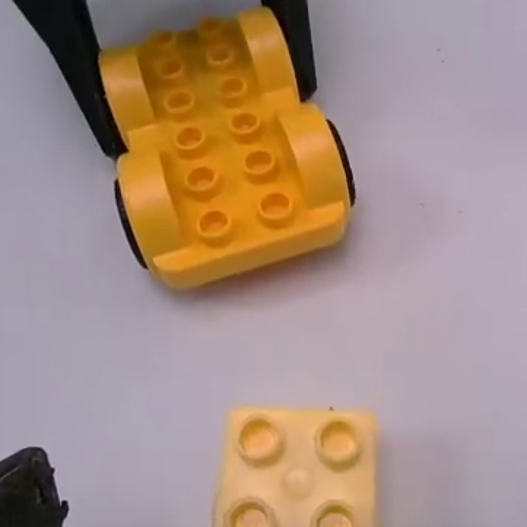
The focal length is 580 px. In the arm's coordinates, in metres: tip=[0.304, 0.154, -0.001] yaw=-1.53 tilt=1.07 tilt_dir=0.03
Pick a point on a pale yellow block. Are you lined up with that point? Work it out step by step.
Pale yellow block: at (295, 523)
Spot straight below the gripper: (335, 502)
Gap right in the picture ≈ -0.008 m
Gap up in the picture ≈ -0.003 m
Picture right, in the arm's axes = (cos(yaw), sin(yaw)) = (cos(-1.53), sin(-1.53)) = (0.041, -0.999)
Picture up, in the arm's axes = (-sin(yaw), cos(yaw)) = (0.999, 0.041)
Move = gap right · picture right + gap up · picture up = -0.008 · (0.041, -0.999) + (-0.003) · (0.999, 0.041) = (-0.003, 0.008) m
New position = tip + move = (0.304, 0.154) + (-0.003, 0.008) = (0.301, 0.162) m
Distance to move = √((-0.003)² + 0.008²) = 0.009 m
Lined up (within 0.02 m)? 0.009 < 0.02, so yes
